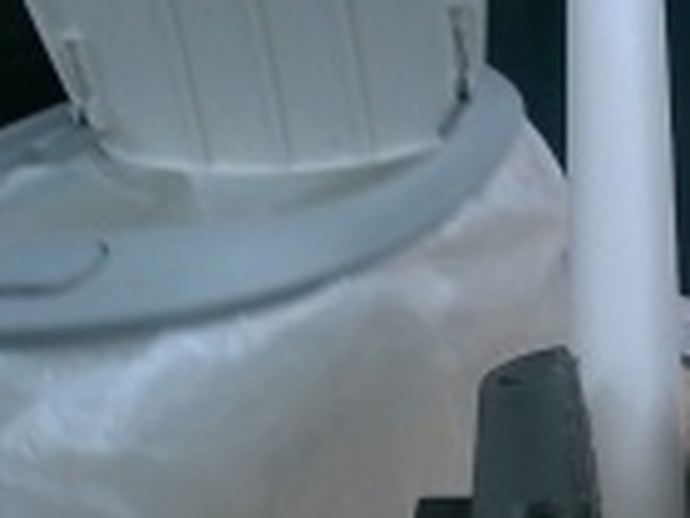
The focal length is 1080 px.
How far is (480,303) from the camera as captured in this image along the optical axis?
0.886 ft

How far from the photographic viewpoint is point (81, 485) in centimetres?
24.2

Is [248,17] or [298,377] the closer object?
[298,377]

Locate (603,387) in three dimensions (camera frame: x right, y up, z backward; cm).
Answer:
(2.6, -1.3, -10.5)

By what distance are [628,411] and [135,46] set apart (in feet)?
1.09

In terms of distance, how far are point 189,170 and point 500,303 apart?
0.575 ft

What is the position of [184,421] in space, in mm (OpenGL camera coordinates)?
(-34, -36, -241)

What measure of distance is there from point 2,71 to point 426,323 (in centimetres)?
111.4

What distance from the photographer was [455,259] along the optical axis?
0.27 metres

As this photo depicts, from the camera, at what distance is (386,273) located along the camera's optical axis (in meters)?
0.26

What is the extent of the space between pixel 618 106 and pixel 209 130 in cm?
29.4

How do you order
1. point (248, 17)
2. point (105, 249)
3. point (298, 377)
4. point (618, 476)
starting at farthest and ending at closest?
point (248, 17), point (105, 249), point (298, 377), point (618, 476)

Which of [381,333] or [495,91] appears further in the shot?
[495,91]

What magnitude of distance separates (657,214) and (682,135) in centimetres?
144.6

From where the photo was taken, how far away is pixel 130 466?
24.1cm

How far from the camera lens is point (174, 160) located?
1.373 ft

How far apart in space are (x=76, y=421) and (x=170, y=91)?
0.19 m

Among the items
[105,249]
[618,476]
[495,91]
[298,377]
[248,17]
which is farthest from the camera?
[248,17]

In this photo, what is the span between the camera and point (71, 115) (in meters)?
0.42

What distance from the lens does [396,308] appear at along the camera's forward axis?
25.3 centimetres

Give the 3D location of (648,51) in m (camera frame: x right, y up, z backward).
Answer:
(0.038, 0.026, -0.135)

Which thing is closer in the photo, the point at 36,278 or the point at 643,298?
the point at 643,298

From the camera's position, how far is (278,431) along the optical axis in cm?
24.5
